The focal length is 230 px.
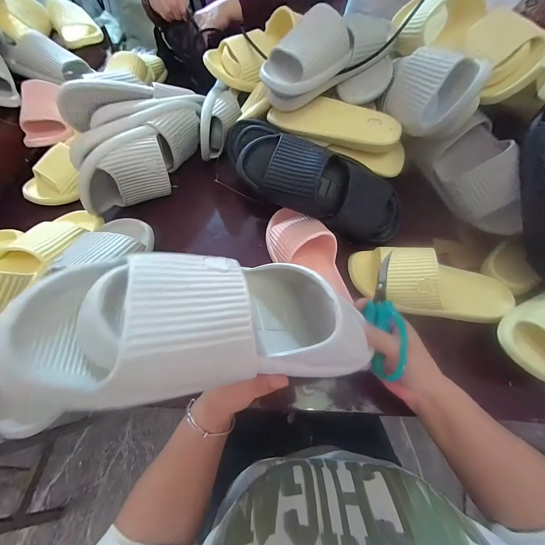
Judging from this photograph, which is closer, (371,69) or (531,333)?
(531,333)

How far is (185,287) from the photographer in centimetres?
16.7

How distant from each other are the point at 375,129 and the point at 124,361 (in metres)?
0.512

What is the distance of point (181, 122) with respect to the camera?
454 mm

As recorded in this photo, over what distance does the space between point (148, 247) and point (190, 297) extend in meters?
0.273

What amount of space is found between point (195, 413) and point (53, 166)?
0.531 meters

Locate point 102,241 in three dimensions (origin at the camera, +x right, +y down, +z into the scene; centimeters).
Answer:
(-25.2, -4.6, 34.9)

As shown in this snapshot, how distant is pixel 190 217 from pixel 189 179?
88mm

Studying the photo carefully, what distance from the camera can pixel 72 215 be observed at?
440mm

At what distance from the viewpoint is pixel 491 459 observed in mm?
248

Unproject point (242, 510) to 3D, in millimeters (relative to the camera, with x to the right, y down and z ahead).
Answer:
(-28, 223, 220)

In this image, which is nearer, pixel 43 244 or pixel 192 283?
pixel 192 283

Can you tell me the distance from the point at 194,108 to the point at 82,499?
4.177 ft

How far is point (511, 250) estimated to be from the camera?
1.288 feet

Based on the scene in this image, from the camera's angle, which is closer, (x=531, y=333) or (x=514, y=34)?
(x=531, y=333)

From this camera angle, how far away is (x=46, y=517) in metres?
0.767

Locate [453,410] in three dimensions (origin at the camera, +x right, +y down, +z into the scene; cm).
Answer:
(19.6, 14.9, 25.4)

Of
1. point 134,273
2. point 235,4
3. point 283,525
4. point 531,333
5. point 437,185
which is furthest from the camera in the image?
point 235,4

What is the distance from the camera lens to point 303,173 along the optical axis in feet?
1.131

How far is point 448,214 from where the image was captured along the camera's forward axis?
450 mm

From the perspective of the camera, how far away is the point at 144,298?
148mm

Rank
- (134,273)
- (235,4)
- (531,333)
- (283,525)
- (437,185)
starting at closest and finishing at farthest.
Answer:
(134,273), (283,525), (531,333), (437,185), (235,4)

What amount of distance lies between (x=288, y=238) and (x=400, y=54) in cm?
48.5
